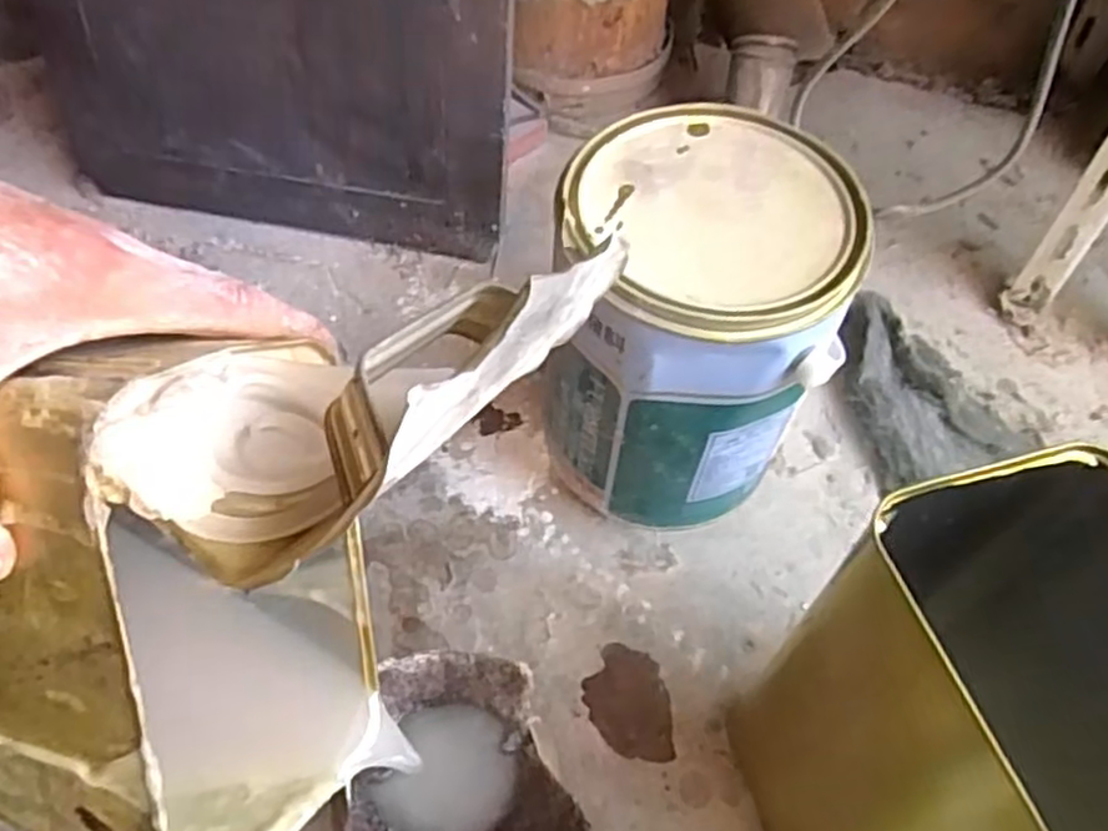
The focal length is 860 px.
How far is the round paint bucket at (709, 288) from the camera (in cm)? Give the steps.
Edges: (690, 102), (690, 527)
Real span: about 26.0 cm
Span in the image = 527 - 102 = 425 px
Distance from the camera = focal length * real span / span in the image = 860 * 26.0 / 425 = 52.6 cm
